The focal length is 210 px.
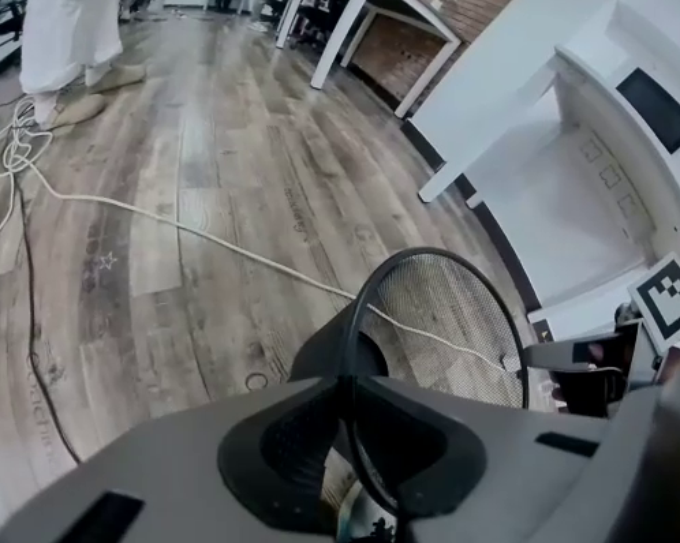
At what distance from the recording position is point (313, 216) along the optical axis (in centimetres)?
50.7

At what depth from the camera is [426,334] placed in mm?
495

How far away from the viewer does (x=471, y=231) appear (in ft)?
3.136

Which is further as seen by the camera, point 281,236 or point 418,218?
point 418,218

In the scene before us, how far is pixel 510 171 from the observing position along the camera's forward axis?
0.879 meters

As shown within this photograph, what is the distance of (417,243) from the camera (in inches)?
26.03

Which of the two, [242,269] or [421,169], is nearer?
[242,269]

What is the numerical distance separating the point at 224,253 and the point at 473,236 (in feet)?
3.502

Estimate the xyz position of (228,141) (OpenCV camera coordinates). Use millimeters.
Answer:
(-323, -382, 504)

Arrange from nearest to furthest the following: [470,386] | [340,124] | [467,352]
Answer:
[470,386] → [467,352] → [340,124]

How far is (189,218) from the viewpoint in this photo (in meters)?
0.360

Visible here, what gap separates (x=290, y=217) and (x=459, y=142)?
107.2cm

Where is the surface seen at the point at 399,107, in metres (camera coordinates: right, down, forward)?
(0.451, -1.277, 1.322)

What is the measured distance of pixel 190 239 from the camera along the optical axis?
34.5 centimetres

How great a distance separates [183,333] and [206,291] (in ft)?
0.267

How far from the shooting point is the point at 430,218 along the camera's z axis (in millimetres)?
789

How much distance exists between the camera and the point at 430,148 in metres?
1.072

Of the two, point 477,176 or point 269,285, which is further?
point 477,176

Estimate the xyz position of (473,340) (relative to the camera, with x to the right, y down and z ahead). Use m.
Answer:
(0.435, 0.223, 0.581)

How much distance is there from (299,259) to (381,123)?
3.883 ft

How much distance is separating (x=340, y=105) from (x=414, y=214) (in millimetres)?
814

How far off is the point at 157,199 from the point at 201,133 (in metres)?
0.289

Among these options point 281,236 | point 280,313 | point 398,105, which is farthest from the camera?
point 398,105
